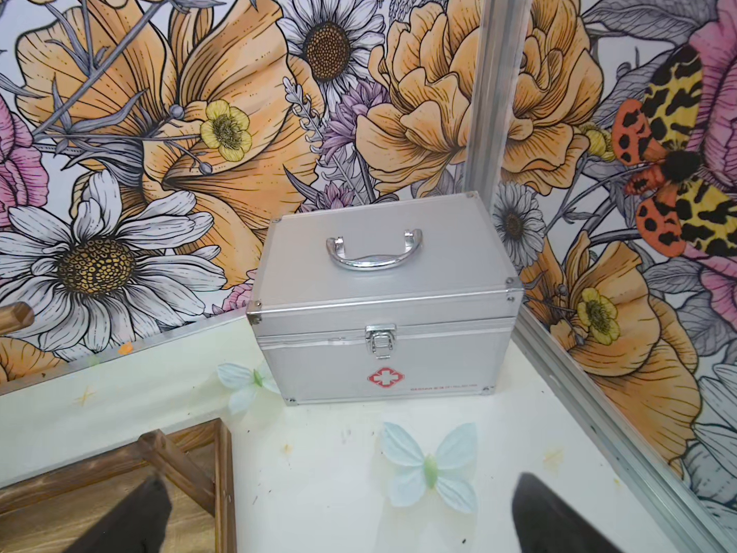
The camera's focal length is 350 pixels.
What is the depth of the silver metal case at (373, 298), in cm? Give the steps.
Actual size ≈ 24.4 cm
Opposite edges: (249, 305), (522, 290)
Apparent size = √((522 - 249)² + (305 - 290)²) = 273 px
Distance = focal length · actual size / apparent size = 350 · 24.4 / 273 = 31.3 cm
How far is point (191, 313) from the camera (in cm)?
57.2
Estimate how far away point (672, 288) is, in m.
0.318
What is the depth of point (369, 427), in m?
0.403
